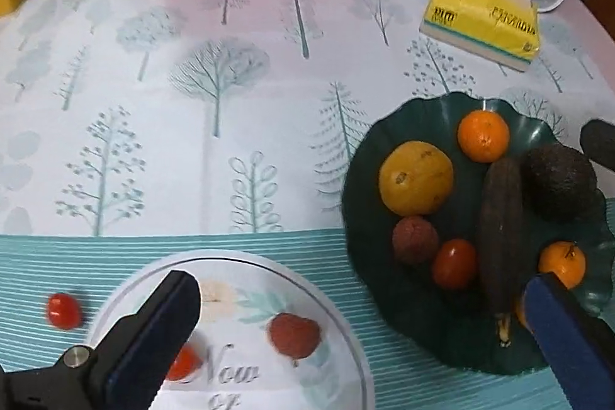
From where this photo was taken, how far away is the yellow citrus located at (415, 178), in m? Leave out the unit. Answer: 0.256
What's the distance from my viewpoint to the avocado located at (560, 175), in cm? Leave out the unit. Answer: 27.6
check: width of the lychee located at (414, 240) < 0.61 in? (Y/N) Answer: N.
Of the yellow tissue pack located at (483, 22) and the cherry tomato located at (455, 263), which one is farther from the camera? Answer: yellow tissue pack
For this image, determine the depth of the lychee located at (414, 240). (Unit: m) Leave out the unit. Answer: 0.251
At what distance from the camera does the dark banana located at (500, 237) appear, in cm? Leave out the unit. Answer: 24.1
